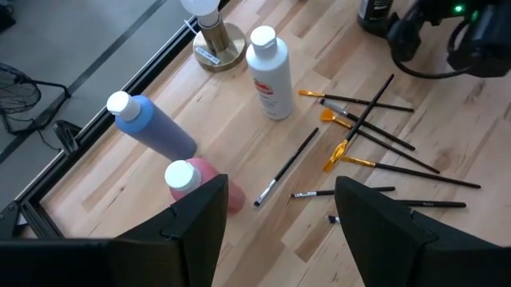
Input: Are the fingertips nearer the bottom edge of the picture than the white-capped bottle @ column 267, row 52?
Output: yes
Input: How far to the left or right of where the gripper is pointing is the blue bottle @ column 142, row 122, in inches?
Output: 5.6 in left
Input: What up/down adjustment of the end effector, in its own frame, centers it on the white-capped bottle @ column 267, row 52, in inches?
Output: 2.2 in up
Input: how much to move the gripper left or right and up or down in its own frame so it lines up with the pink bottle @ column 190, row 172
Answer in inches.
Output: 2.8 in left / 1.9 in down
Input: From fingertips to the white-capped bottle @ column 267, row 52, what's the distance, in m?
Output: about 0.209 m
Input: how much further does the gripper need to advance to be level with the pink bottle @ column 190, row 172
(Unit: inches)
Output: about 4.6 in
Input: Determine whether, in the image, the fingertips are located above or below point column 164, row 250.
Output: above
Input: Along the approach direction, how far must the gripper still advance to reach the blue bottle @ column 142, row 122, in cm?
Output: about 19.1 cm
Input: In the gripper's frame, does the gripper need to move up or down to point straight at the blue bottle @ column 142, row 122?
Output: down
